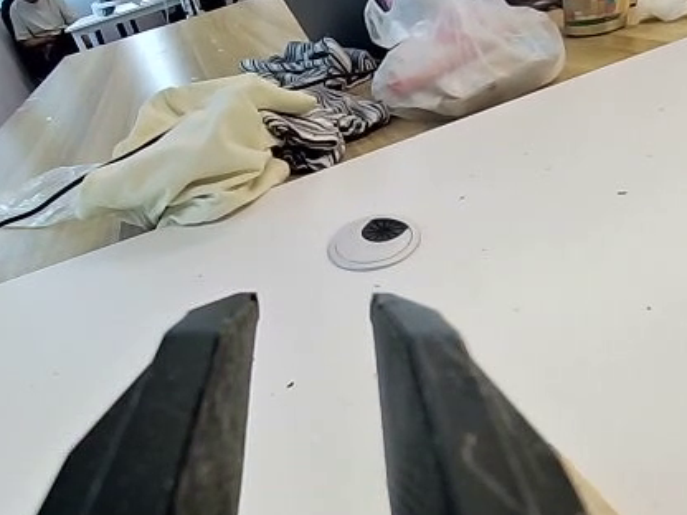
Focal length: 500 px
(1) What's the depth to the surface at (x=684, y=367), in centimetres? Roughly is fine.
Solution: about 21 centimetres
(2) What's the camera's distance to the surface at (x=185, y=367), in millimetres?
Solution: about 69 millimetres
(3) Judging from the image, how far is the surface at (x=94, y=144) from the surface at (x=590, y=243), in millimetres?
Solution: about 572 millimetres
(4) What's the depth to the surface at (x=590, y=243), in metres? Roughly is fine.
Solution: about 0.28 metres
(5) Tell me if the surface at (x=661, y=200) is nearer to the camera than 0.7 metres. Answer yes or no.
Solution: yes
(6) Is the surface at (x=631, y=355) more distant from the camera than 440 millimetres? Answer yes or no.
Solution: no
